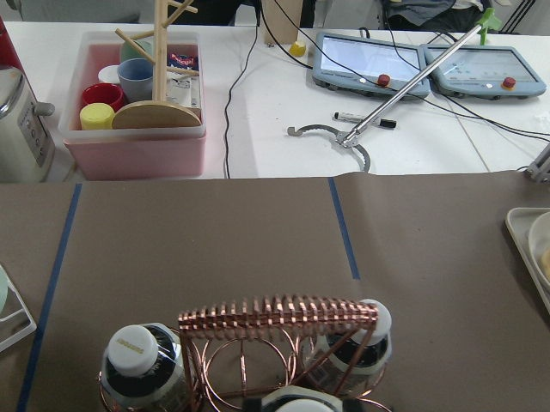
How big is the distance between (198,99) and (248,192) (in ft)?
0.807

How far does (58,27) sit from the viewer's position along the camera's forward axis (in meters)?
1.044

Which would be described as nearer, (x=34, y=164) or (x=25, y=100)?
(x=25, y=100)

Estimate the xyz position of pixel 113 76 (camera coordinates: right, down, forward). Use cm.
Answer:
(-31.9, -26.0, 78.9)

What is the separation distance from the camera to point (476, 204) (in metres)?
0.659

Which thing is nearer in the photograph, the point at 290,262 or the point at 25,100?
the point at 290,262

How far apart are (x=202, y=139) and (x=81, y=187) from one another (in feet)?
0.696

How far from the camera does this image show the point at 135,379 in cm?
27.9

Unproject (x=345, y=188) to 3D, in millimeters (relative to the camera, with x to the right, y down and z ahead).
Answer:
(115, -33, 655)

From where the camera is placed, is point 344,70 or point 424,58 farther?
point 424,58

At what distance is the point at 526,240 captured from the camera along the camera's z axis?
0.607 m

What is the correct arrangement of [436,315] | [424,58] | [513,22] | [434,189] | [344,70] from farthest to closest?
1. [513,22]
2. [424,58]
3. [344,70]
4. [434,189]
5. [436,315]

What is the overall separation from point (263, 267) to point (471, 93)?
0.779 metres

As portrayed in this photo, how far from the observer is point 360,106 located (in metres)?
0.965

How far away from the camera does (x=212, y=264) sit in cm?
54.5

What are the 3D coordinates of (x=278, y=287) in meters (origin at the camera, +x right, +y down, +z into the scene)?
(0.003, 0.106, 0.533)

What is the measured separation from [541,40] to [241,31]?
0.961 metres

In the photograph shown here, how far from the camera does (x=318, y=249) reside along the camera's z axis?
576 millimetres

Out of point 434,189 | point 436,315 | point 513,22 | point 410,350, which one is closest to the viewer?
point 410,350

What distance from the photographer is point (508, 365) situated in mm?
495

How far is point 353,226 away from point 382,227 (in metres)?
0.046

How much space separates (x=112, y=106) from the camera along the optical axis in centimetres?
73.7

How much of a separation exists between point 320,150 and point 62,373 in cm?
61.5
